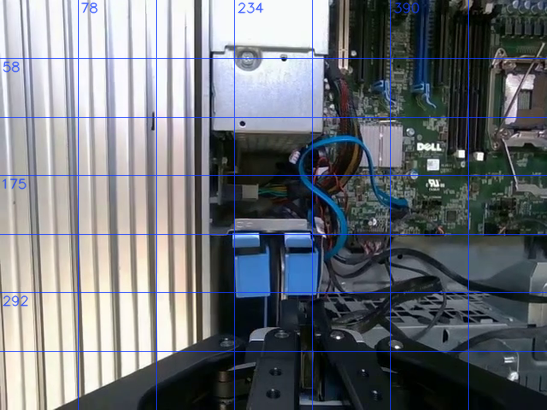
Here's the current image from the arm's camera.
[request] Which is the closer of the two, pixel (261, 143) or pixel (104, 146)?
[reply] pixel (261, 143)
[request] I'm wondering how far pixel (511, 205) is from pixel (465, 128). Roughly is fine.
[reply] 9 cm
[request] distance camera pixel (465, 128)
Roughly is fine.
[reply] 34 cm
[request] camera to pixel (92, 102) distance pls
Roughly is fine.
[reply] 34 cm
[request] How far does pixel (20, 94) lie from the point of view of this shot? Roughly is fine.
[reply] 33 cm
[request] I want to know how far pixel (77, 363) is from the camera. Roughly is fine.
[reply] 35 cm
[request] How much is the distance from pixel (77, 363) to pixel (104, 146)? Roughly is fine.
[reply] 23 cm
